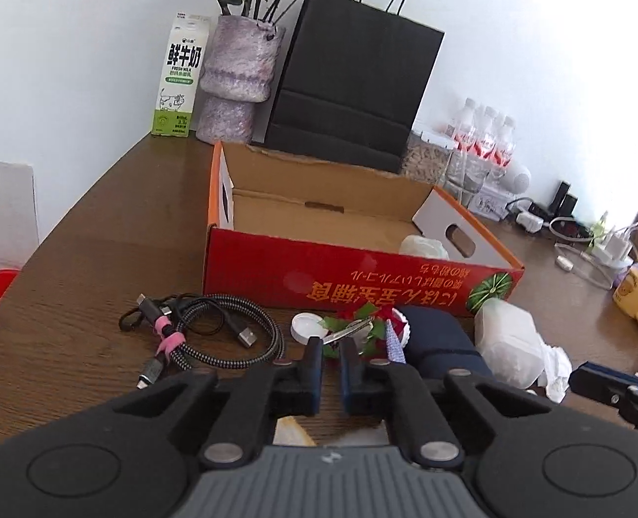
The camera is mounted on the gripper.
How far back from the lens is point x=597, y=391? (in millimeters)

About 178 mm.

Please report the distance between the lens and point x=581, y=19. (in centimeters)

About 62.1 cm.

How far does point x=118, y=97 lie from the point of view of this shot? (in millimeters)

About 651 mm.

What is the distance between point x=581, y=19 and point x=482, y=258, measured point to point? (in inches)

About 31.9 in.

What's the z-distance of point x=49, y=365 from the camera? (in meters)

About 0.192 m.

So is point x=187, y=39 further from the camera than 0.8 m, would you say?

No.

